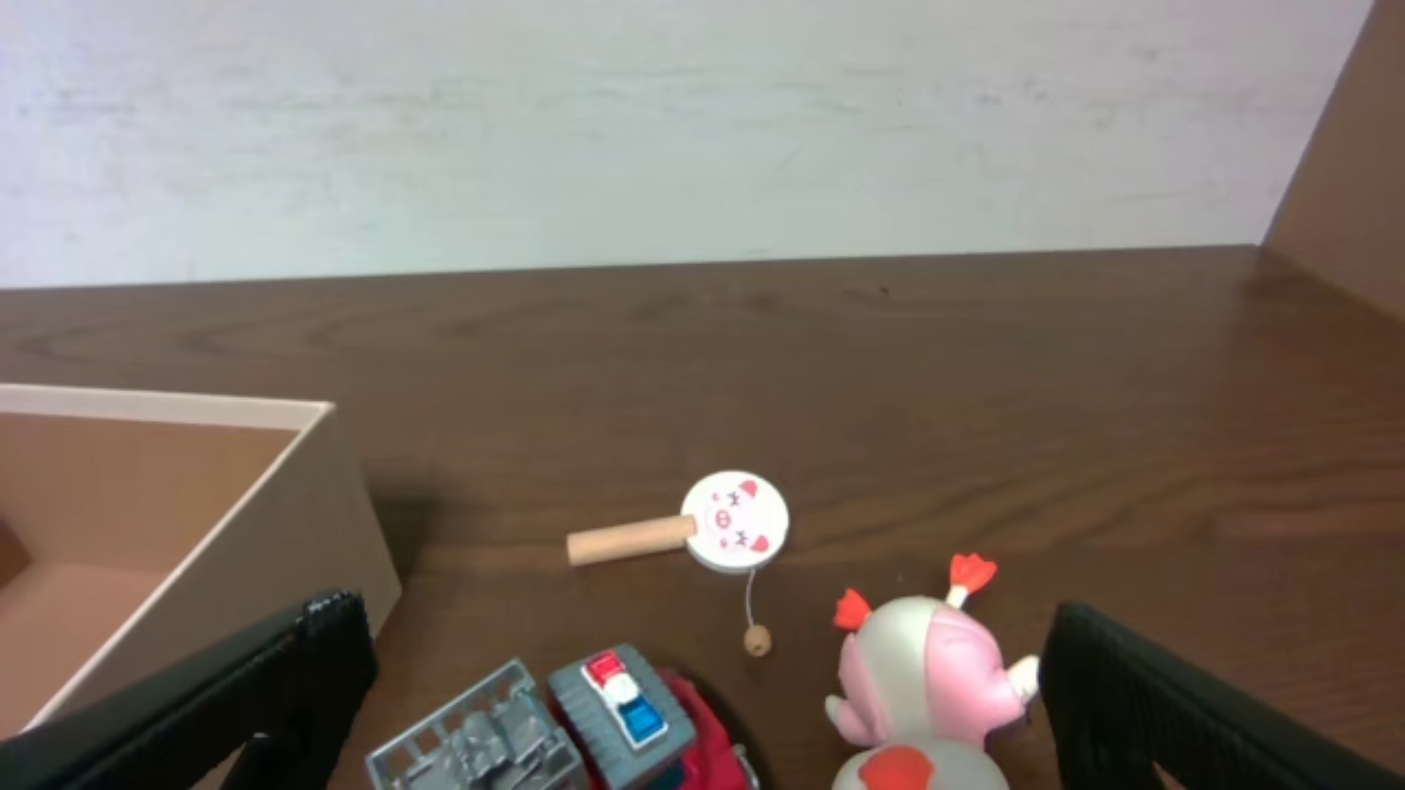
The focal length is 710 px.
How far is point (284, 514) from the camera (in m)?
0.244
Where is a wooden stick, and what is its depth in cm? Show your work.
Position in the image: (655, 536)
Endpoints: (567, 550), (695, 529)
Size in pixels = √((695 - 567)² + (550 - 529)²) = 130 px
Real size ≈ 5.8 cm
Distance from the camera = focal length × real size / size in pixels = 710 × 5.8 / 130 = 31.7 cm
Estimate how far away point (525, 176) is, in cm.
56.8
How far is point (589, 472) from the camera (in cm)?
38.4
